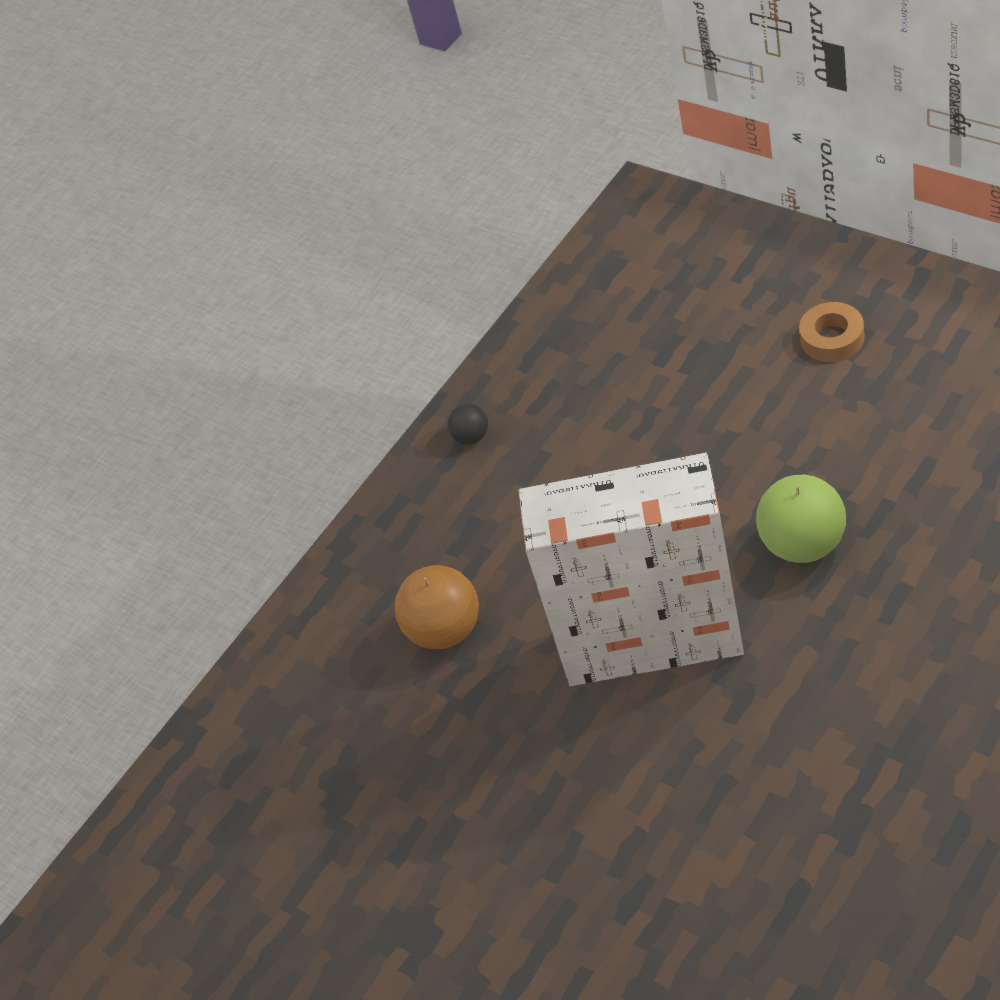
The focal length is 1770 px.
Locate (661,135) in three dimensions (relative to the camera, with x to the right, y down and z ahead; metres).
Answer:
(0.272, -0.615, 2.983)

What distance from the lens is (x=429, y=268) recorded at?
9.511ft

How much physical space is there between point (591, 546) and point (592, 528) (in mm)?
15

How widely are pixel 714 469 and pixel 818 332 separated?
0.631 feet

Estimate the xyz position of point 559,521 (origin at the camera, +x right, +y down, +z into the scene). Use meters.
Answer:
(0.047, 0.017, 1.398)

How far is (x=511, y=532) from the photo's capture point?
166.4cm

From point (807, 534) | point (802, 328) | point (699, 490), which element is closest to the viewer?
point (699, 490)

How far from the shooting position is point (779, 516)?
1532mm

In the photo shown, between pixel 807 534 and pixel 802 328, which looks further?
pixel 802 328

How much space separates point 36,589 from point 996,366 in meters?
1.540

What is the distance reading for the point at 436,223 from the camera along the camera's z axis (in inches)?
116.62

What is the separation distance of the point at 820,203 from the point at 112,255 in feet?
4.904

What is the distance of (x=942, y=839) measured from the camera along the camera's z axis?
139.1 cm

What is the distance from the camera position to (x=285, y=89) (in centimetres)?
327.0

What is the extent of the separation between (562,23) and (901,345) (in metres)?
1.700

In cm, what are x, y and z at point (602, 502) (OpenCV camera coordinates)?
(8.1, 0.2, 140.1)

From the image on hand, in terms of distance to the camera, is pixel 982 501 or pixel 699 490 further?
pixel 982 501

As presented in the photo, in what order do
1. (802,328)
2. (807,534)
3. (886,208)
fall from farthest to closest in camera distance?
(886,208), (802,328), (807,534)

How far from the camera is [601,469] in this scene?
1688 mm

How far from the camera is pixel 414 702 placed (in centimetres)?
156.9

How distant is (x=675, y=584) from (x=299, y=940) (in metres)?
0.424

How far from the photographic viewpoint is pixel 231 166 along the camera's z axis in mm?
3164
